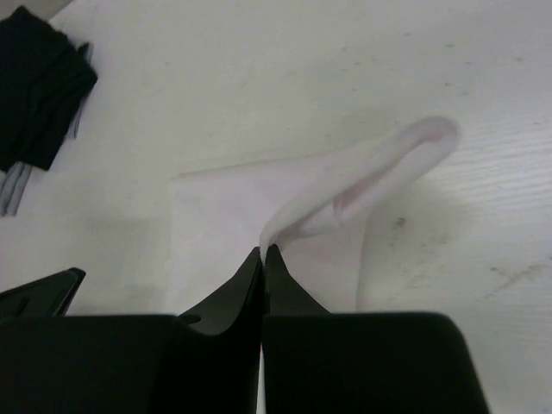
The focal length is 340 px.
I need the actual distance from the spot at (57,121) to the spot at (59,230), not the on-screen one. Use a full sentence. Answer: The spot at (57,121) and the spot at (59,230) sit about 16.5 cm from each other.
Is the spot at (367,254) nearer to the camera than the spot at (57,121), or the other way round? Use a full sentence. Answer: The nearer to the camera, of the spot at (57,121) and the spot at (367,254), is the spot at (367,254).
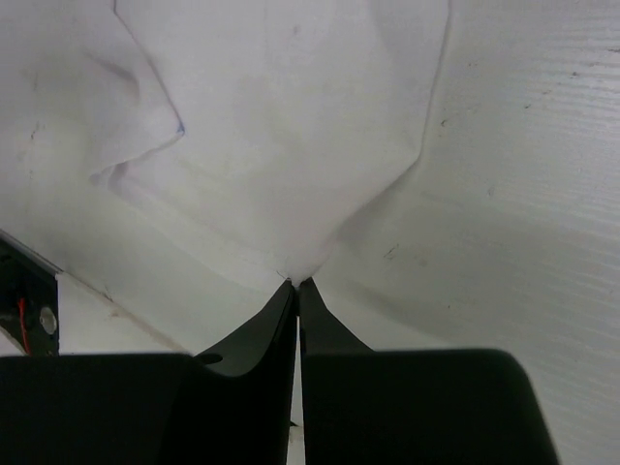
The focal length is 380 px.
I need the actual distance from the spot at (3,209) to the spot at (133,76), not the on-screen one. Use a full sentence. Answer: The spot at (3,209) and the spot at (133,76) sit about 27.9 cm from each other.
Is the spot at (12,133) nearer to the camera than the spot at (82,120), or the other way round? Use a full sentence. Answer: The nearer to the camera, of the spot at (82,120) and the spot at (12,133), is the spot at (82,120).
